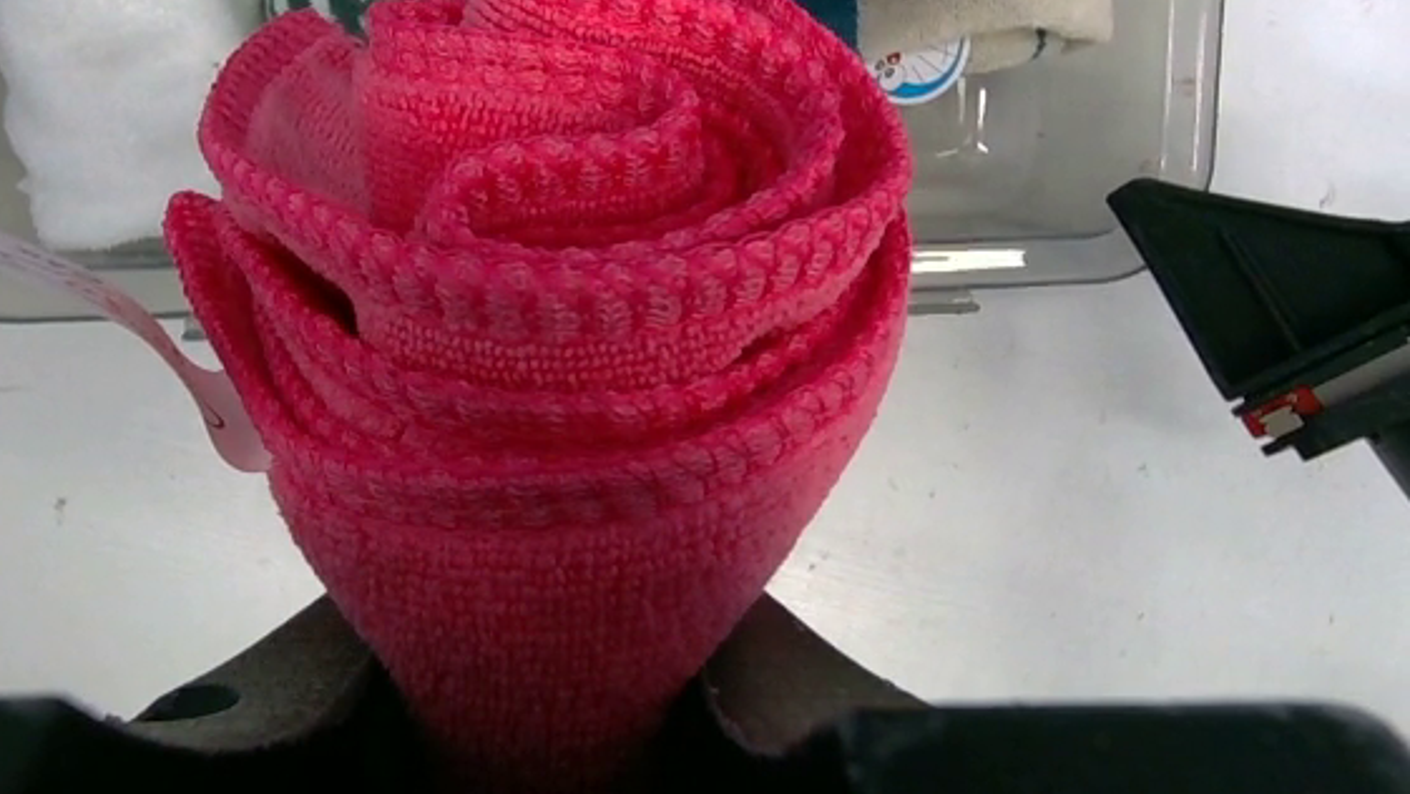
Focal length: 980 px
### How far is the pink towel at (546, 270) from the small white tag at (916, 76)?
298 mm

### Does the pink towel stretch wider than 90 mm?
no

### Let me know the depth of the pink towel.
67 mm

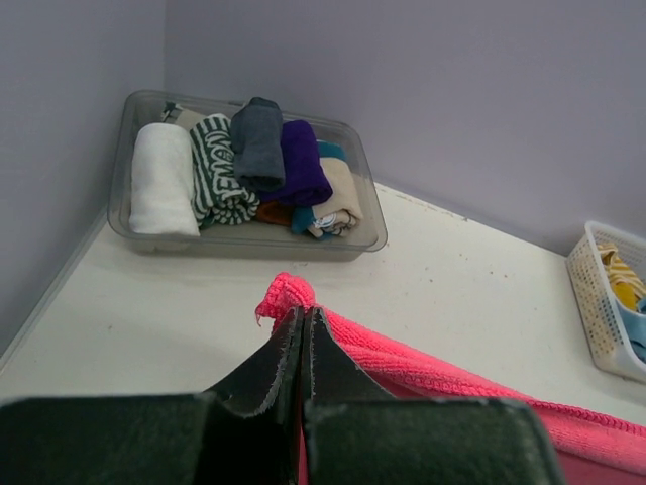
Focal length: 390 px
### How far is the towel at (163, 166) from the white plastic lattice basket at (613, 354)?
851 mm

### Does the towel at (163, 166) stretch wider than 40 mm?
yes

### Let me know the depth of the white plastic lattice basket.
726 mm

